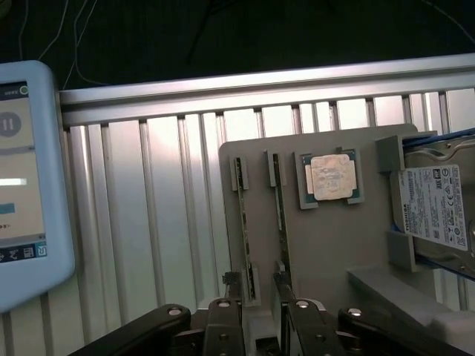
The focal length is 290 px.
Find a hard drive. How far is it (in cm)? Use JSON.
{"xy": [433, 193], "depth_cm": 23.0}
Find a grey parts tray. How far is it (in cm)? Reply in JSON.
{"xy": [330, 236], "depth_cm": 29.6}
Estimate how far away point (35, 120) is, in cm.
26.7
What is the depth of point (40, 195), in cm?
26.5
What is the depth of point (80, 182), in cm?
29.9
